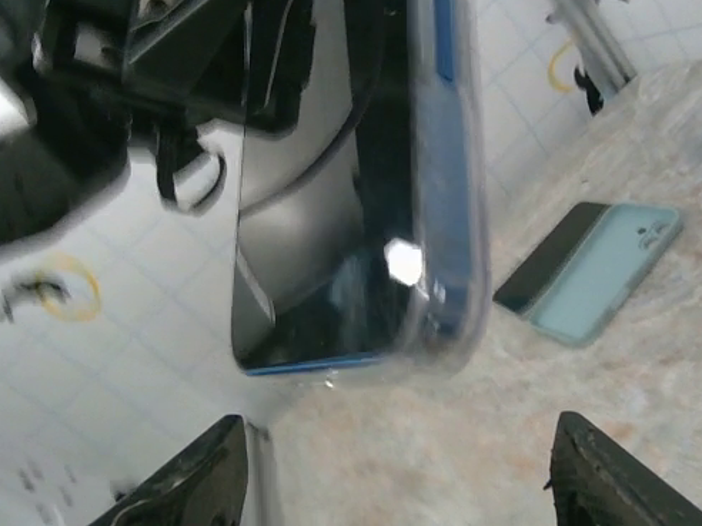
Question: how about the phone at (x=320, y=211), is it farther than 2.1 inches from the camera
(A) Yes
(B) No
Answer: (A)

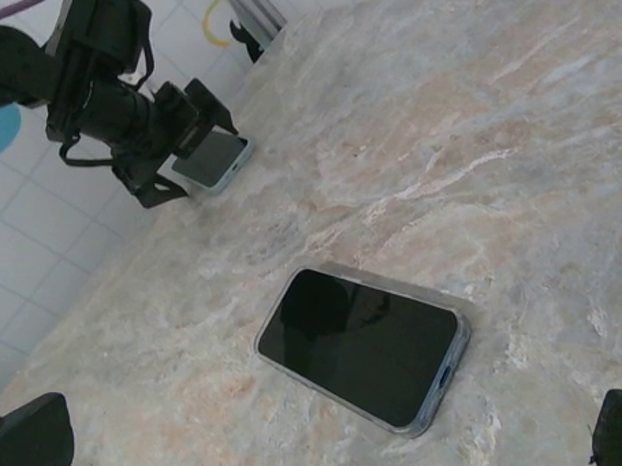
Question: how about the small phone at (x=213, y=159), is it farther than 50 inches from the camera
(A) No
(B) Yes
Answer: (A)

